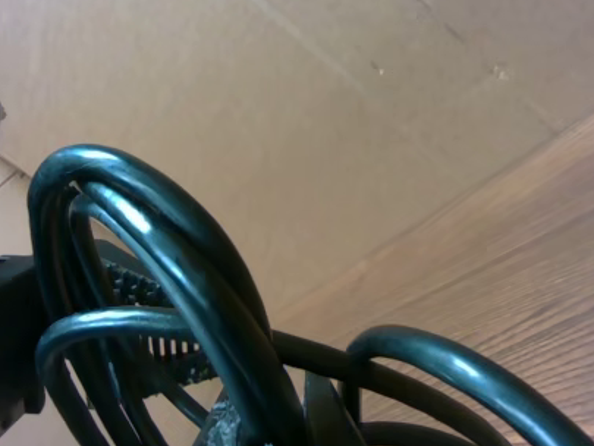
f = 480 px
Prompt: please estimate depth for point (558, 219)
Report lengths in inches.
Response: 20.1

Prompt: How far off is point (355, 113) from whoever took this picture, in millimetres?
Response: 670

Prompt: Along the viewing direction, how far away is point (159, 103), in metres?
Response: 0.764

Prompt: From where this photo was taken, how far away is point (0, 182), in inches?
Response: 42.1

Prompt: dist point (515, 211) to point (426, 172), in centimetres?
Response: 15.5

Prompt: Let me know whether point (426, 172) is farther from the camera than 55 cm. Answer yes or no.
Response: Yes

